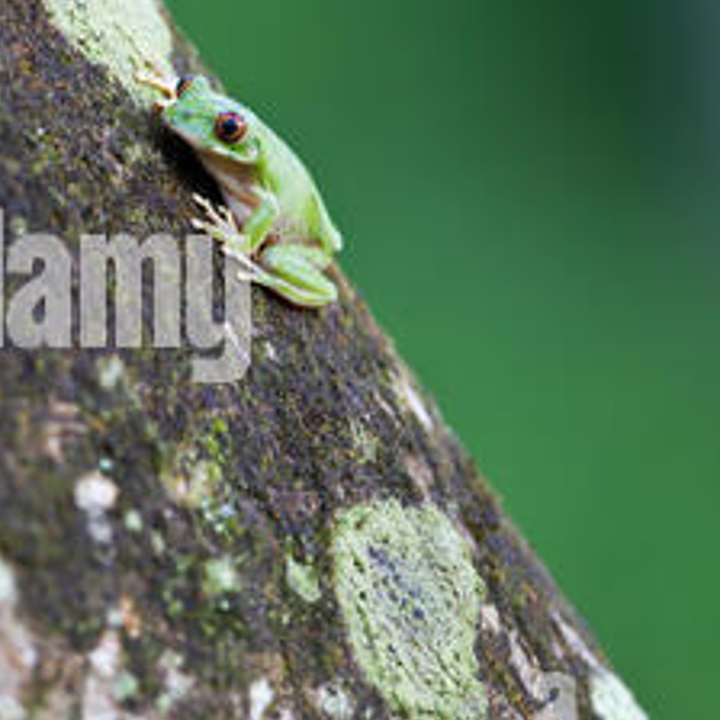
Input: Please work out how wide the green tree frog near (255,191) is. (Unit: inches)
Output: Around 0.7 in
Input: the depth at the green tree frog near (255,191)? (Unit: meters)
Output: Around 0.352 m
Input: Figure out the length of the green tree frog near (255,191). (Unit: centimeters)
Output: Around 4.2 cm
